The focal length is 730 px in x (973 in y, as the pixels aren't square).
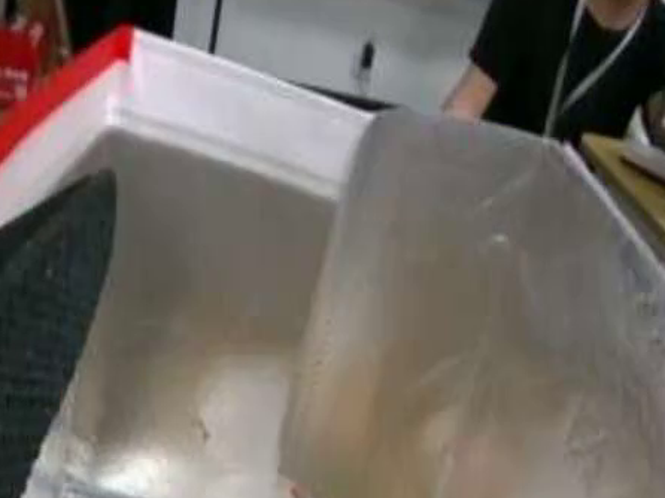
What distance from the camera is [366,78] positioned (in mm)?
2839

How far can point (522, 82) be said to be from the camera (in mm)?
1683

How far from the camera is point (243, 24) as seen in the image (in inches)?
104.59

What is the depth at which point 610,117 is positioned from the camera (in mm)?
1708

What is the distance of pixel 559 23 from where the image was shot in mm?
1636

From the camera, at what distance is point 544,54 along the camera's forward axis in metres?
1.654

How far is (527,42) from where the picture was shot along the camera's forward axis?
1.657 metres

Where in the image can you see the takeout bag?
[467,403]
